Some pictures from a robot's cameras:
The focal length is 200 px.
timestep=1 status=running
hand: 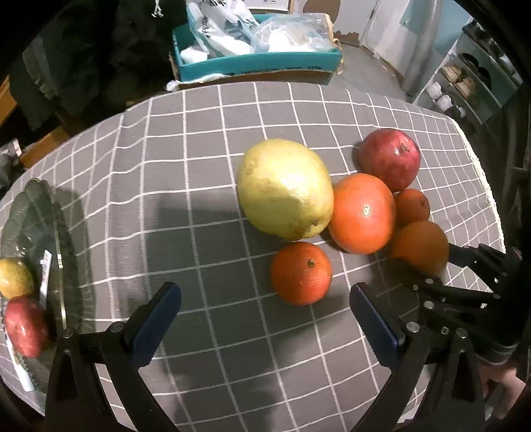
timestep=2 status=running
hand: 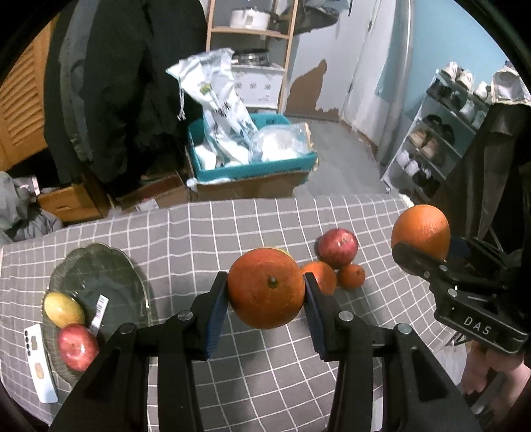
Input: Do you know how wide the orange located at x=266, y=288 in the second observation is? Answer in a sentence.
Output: Width-wise, the orange located at x=266, y=288 in the second observation comes in at 0.039 m.
